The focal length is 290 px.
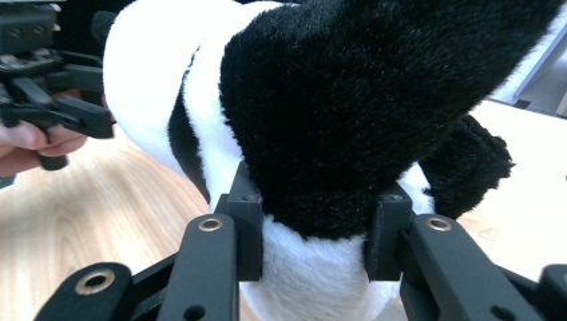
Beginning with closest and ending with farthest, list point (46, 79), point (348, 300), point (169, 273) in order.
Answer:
point (169, 273) < point (348, 300) < point (46, 79)

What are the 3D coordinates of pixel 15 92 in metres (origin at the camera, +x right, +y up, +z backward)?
(-0.204, 0.051, -0.220)

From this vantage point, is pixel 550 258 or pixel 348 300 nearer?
pixel 348 300

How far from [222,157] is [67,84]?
0.234 m

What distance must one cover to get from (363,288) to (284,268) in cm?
2.5

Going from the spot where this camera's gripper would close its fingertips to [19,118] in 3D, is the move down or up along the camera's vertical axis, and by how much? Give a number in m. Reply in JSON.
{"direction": "up", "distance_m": 0.036}

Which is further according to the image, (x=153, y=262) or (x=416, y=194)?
(x=153, y=262)

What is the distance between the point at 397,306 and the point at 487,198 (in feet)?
0.478

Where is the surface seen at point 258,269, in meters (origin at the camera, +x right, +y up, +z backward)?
(-0.007, -0.030, -0.080)

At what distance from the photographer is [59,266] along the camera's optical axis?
0.282 meters

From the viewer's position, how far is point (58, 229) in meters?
0.322

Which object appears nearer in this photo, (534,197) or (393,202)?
(393,202)

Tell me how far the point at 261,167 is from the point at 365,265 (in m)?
0.042

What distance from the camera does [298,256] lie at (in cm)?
8.4

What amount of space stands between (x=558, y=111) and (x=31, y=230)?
177.4 centimetres

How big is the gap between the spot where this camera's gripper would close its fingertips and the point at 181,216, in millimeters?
229

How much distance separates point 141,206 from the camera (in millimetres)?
327

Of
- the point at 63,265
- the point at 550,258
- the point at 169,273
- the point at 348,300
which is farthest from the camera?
the point at 63,265

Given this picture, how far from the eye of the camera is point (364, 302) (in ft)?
0.304

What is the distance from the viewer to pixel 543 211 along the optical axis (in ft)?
0.771

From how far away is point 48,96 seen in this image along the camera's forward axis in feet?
0.669

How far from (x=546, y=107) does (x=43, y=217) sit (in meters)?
1.770

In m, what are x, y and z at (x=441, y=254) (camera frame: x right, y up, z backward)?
(0.033, -0.020, -0.060)

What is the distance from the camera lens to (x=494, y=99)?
1.418 meters

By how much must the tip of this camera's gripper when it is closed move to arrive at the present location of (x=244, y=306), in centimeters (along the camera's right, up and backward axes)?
(-3.8, -10.5, -10.7)

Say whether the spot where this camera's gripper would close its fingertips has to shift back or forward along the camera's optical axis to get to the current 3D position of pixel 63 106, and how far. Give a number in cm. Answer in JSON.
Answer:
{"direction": "forward", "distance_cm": 8.7}

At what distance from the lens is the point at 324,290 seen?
0.087 meters
